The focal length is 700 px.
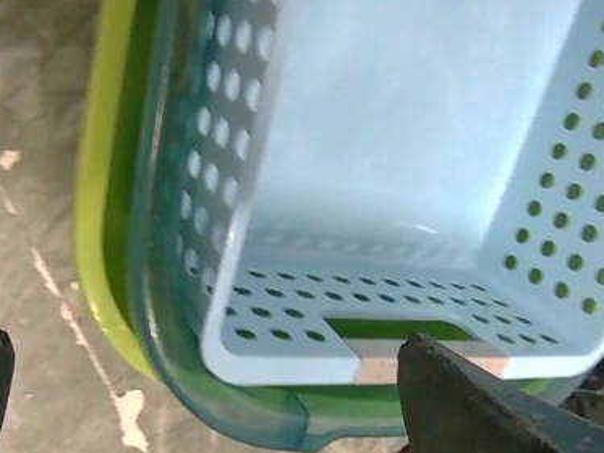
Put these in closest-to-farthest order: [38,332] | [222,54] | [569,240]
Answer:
[222,54] → [38,332] → [569,240]

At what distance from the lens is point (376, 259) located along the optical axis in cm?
34.6

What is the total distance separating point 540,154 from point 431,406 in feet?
0.850

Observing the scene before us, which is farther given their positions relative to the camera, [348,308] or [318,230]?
[318,230]

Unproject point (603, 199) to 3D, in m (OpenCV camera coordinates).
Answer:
(0.138, -0.012, 0.338)

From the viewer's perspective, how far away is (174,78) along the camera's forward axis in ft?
0.658

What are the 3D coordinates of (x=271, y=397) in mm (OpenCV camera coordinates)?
(-11, 58, 235)

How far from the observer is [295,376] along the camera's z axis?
236 millimetres

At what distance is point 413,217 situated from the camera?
34.9 cm

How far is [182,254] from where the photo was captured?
0.212 m

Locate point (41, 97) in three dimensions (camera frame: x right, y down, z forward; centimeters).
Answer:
(-10.4, -5.1, 27.1)

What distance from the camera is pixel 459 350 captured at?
291 millimetres

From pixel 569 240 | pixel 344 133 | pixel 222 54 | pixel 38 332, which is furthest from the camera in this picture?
pixel 569 240

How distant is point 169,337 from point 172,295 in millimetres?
13

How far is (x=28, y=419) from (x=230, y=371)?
0.126 m

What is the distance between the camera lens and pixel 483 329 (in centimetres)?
31.8

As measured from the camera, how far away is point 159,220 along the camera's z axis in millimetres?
202

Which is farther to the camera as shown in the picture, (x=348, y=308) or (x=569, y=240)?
(x=569, y=240)

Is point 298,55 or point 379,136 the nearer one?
point 298,55

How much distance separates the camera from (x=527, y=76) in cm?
35.1

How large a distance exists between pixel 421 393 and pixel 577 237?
0.238 m

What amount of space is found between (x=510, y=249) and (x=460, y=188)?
42mm

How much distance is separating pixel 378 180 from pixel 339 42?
0.068m
